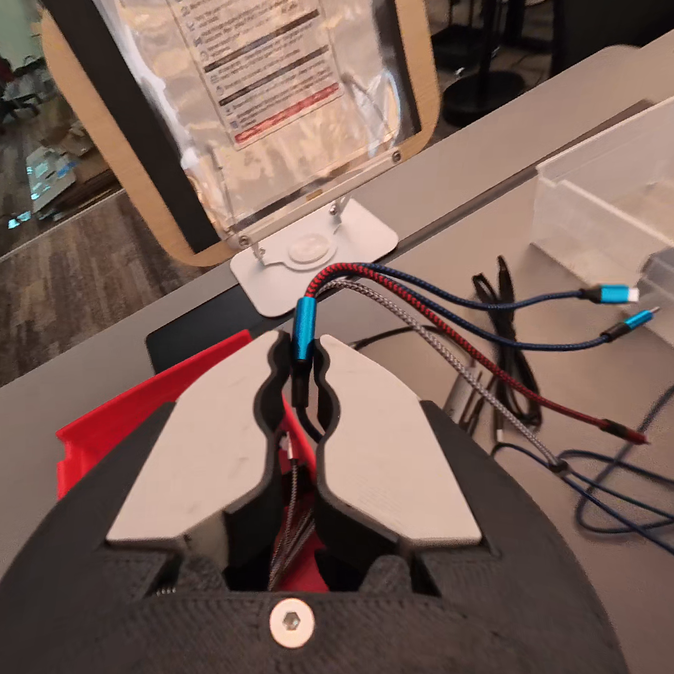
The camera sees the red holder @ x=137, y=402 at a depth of three hundred fifty-five millimetres.
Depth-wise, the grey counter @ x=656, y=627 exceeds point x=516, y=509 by two hundred three millimetres.
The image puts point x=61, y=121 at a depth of three thousand five hundred seventy-seven millimetres.
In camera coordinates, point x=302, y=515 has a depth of three hundred thirty-two millimetres.
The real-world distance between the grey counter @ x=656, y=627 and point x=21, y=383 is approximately seven hundred sixty-nine millimetres.
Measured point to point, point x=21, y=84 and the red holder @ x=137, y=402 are six thousand six hundred seventy-six millimetres apart.
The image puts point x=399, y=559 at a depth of fifty-nine millimetres.
